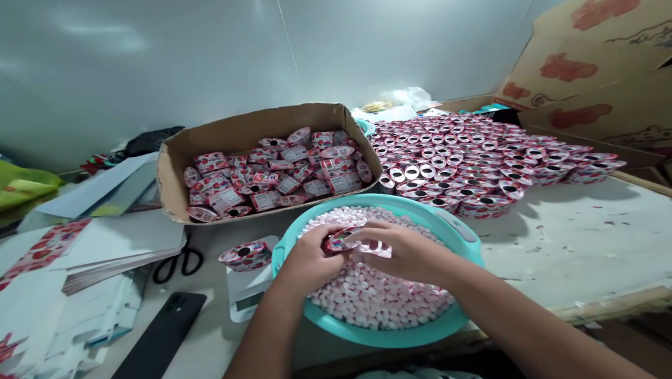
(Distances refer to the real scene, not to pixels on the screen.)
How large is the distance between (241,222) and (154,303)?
0.894ft

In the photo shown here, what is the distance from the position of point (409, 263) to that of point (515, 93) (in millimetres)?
1190

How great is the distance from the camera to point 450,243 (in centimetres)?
37.4

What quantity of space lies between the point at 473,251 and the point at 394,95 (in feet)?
3.493

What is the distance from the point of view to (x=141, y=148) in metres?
0.864

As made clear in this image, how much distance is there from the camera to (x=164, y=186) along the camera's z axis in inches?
18.73

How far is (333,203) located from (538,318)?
13.10 inches

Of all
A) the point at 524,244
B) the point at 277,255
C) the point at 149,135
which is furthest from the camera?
the point at 149,135

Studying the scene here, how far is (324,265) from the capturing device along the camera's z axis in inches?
11.21

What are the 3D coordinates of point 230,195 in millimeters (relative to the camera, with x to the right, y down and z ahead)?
(-294, 21, 552)

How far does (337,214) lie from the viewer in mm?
444

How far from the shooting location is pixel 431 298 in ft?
0.978

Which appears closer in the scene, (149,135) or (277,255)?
(277,255)

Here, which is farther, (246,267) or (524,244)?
(524,244)

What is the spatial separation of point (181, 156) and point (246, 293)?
19.78 inches

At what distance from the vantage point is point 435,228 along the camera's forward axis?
1.320 ft

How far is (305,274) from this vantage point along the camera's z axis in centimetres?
27.3

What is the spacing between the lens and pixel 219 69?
129.8 cm

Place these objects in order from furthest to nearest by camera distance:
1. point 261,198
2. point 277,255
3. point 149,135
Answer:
point 149,135, point 261,198, point 277,255

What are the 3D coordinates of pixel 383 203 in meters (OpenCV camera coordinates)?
(0.100, 0.038, 0.463)

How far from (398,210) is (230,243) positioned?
1.438 feet

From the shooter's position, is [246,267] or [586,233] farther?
[586,233]

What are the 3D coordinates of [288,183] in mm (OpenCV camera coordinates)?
(-143, -26, 609)
